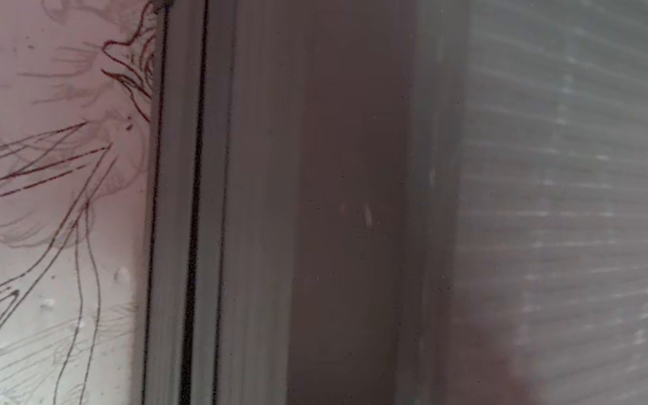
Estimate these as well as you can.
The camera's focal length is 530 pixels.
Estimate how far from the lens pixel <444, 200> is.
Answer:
3.0 in
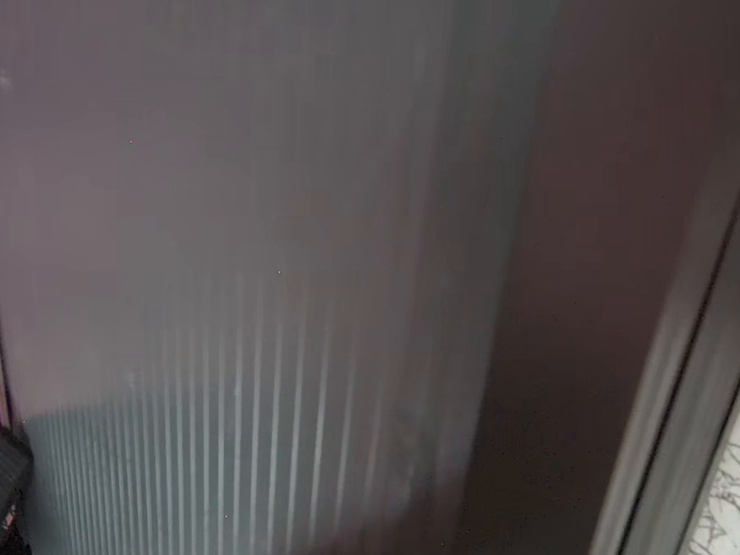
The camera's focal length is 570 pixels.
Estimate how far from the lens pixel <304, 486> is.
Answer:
3.4 in
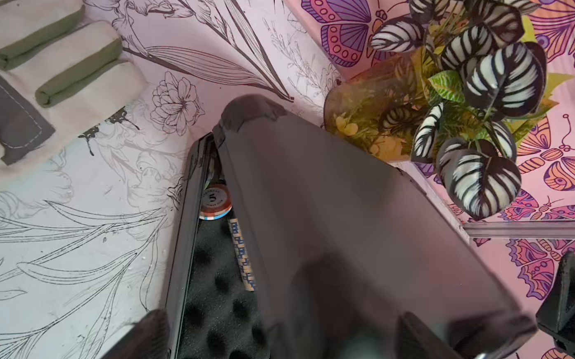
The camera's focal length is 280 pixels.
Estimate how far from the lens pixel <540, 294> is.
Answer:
29.2 in
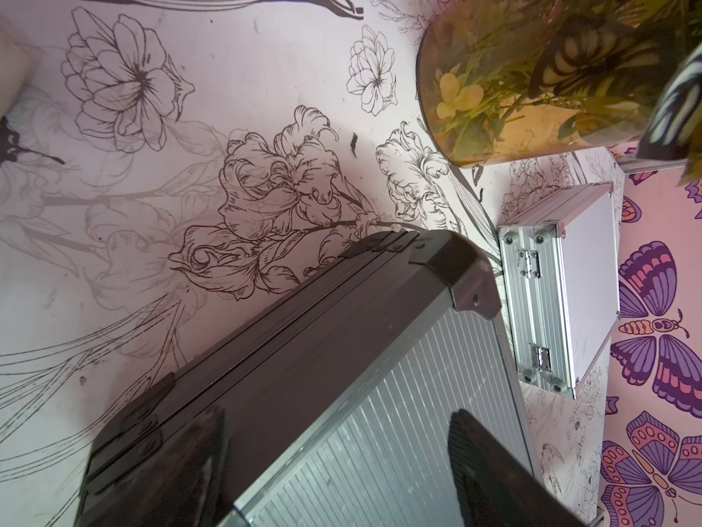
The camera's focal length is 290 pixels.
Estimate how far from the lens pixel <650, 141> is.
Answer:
5.4 in
